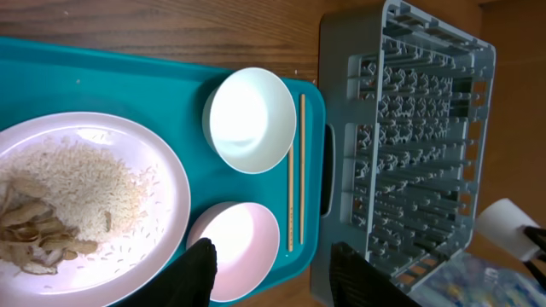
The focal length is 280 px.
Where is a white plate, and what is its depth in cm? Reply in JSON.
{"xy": [97, 278], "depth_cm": 27.3}
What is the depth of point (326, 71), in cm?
42.6
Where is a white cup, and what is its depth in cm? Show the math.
Pixel: (503, 221)
Edge pixels: (499, 246), (524, 213)
Size in pixels = √((524 - 499)² + (246 - 213)²) = 41 px
Physical size ≈ 7.0 cm
Depth = focal length · physical size / size in pixels = 280 · 7.0 / 41 = 47.8 cm
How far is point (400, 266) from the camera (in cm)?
56.7
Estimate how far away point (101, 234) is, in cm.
26.2
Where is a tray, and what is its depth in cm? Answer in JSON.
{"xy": [57, 79], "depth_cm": 23.8}
